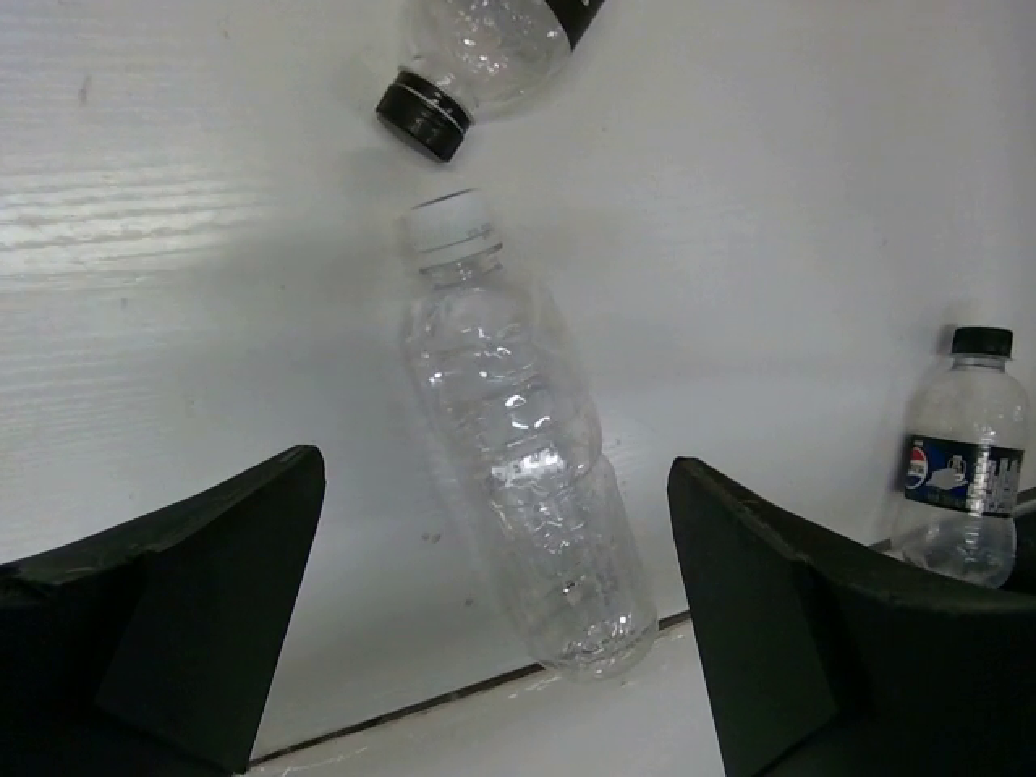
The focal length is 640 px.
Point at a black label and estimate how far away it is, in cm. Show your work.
Pixel: (973, 478)
Edges: (958, 510), (967, 444)
Size in the image = sqrt((967 - 958)^2 + (510 - 444)^2) = 67 px
Actual size ≈ 3.9 cm
Distance from the camera = focal length * actual size / size in the image = 640 * 3.9 / 67 = 37.3 cm
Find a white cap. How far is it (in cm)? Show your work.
Pixel: (447, 227)
Edges: (410, 241), (490, 216)
Size in the image = sqrt((490 - 410)^2 + (241 - 216)^2) = 84 px
Actual size ≈ 3.1 cm
Distance from the camera = focal length * actual size / size in the image = 640 * 3.1 / 84 = 23.6 cm
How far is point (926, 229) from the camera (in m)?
0.38
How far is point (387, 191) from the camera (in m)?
0.25
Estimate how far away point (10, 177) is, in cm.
20.3
